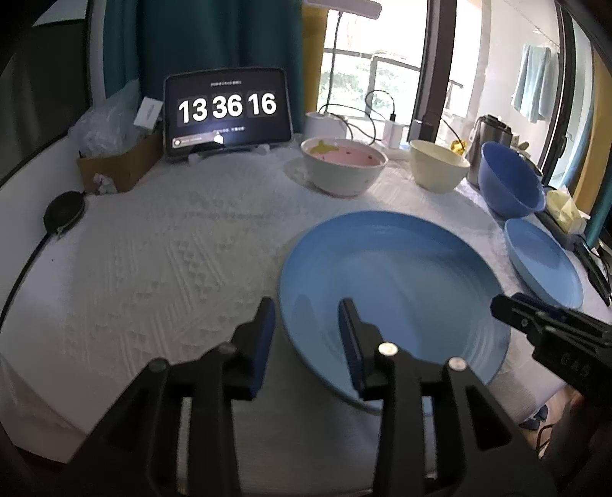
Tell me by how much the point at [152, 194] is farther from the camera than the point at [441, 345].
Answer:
about 140 mm
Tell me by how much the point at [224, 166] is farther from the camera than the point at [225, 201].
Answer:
about 76 mm
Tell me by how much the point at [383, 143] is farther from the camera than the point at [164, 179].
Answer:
about 138 mm
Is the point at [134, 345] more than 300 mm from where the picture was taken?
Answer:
no
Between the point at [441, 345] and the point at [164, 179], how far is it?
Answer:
about 416 mm
